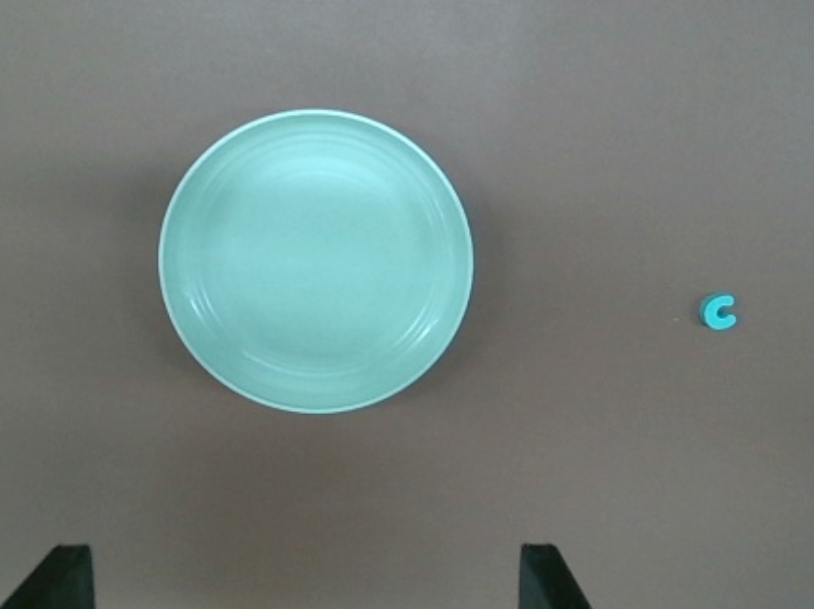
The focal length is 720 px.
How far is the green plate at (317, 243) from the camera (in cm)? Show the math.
Physical span ≈ 19.6 cm
Edges: (206, 152), (424, 370)
Span in pixels = √((424 - 206)² + (370 - 152)²) = 308 px
Distance = focal length · physical span / span in pixels = 720 · 19.6 / 308 = 45.8 cm
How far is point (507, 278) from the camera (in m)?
0.486
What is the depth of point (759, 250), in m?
0.487
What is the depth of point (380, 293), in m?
0.479
